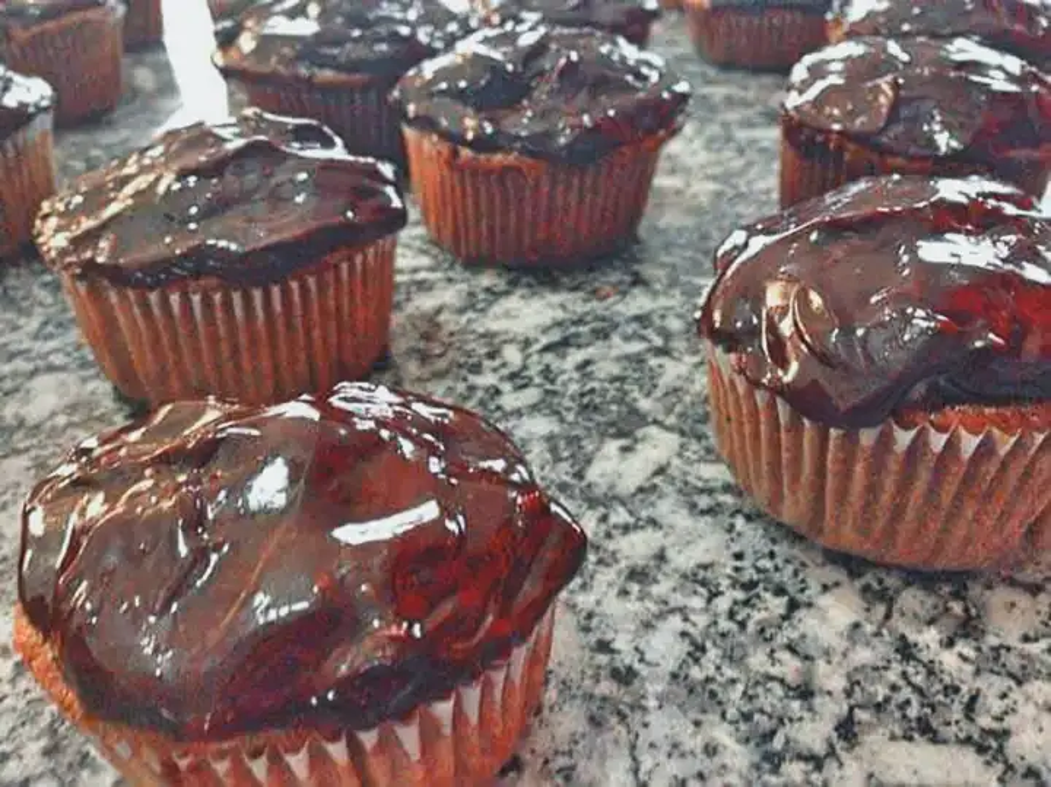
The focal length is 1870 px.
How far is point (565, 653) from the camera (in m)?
0.306
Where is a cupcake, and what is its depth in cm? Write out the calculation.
Location: (231, 262)
Opposite edges: (56, 270), (391, 250)
Size in pixels = sqrt((391 - 56)^2 + (270 - 250)^2) = 336 px
Physical size: about 6.3 cm
Depth = focal length * physical size / size in pixels = 1870 * 6.3 / 336 = 35.1 cm
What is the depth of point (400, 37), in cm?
43.1
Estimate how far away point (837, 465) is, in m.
0.311
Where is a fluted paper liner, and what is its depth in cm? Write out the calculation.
Location: (241, 330)
Opposite edges: (92, 345), (390, 316)
Size in pixels = sqrt((390 - 92)^2 + (345 - 316)^2) = 299 px
Physical size: about 5.6 cm
Depth = focal length * physical size / size in pixels = 1870 * 5.6 / 299 = 35.0 cm
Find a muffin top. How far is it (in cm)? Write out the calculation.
Location: (291, 564)
Opposite edges: (19, 590), (580, 533)
Size in pixels = sqrt((580 - 19)^2 + (590 - 533)^2) = 564 px
Physical size: about 8.1 cm
Depth = focal length * physical size / size in pixels = 1870 * 8.1 / 564 = 26.9 cm
